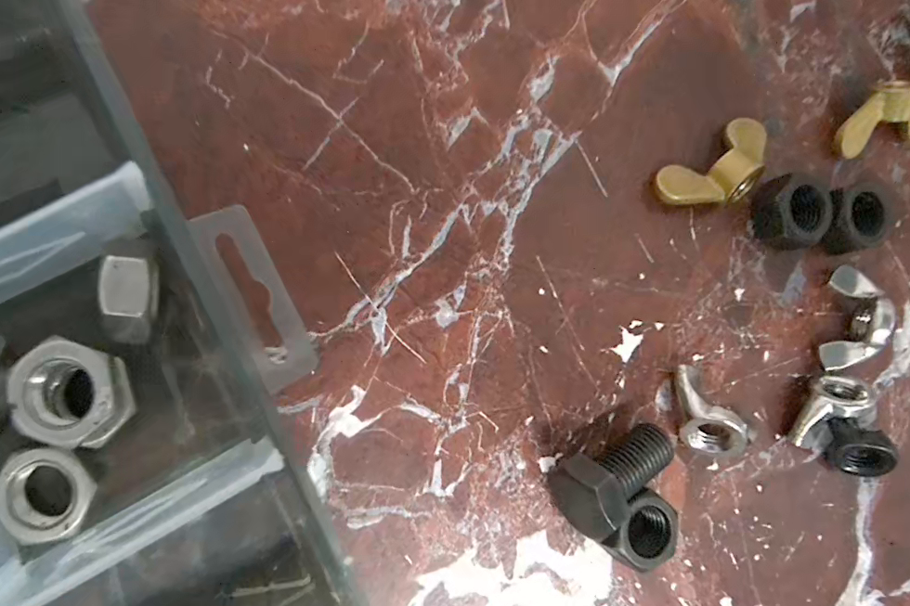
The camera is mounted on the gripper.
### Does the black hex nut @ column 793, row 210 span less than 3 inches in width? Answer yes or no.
Yes.

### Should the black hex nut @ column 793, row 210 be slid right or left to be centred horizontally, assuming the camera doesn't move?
Left.

